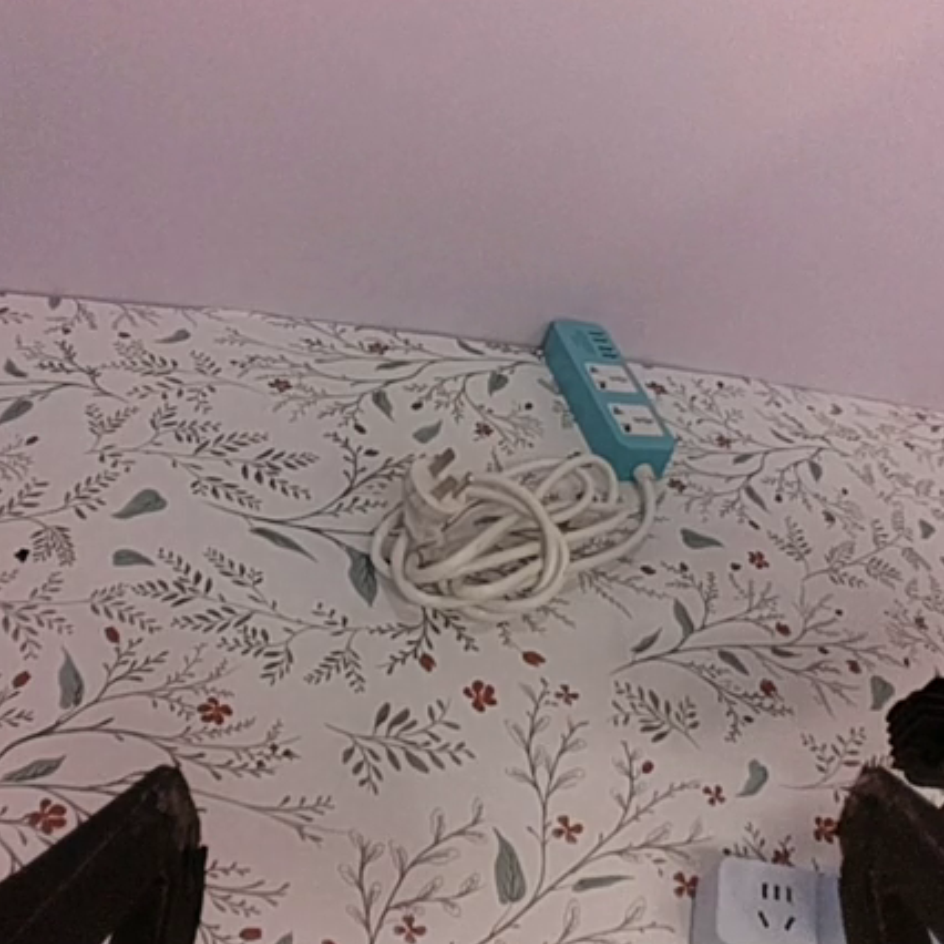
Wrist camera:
Which half of the picture (left or right) would you mask so that the teal power strip stays visible?
a: right
b: left
-> b
Which side of centre, left or right, is the only one the teal power strip is present in?
a: right
b: left
-> a
